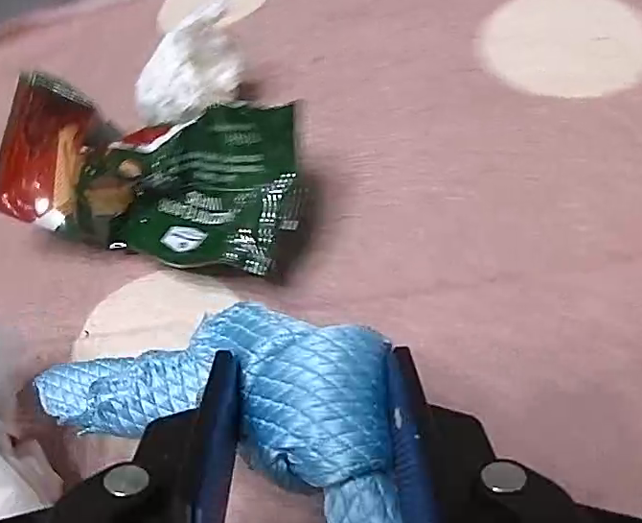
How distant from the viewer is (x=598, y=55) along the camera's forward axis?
0.674 feet

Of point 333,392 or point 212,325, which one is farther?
point 212,325

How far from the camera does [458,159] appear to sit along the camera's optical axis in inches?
7.89

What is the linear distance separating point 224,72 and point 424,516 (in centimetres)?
19.1

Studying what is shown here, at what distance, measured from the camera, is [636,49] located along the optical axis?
7.93 inches

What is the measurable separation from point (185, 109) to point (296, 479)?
0.148 meters

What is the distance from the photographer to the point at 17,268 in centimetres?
23.9

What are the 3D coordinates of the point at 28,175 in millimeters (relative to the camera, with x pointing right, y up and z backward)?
(-116, 32, -211)

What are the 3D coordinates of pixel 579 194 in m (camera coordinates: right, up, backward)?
(0.084, 0.021, -0.179)

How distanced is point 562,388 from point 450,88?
123mm

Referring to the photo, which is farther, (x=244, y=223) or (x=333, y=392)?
(x=244, y=223)

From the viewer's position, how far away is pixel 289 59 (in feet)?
0.837

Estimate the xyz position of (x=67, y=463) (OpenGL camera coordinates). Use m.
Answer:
(-0.087, -0.071, -0.183)

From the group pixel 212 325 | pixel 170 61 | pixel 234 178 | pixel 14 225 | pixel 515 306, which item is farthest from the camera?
pixel 14 225

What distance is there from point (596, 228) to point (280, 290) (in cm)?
10.4

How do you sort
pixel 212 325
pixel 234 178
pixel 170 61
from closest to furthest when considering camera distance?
pixel 212 325 → pixel 234 178 → pixel 170 61

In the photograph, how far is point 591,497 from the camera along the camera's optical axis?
13.4cm

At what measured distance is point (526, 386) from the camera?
0.155 meters

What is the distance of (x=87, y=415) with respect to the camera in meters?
0.144

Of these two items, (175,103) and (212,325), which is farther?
(175,103)

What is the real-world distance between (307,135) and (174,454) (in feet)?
0.527

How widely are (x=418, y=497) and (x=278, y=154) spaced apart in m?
0.128

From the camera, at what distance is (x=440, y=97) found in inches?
8.55
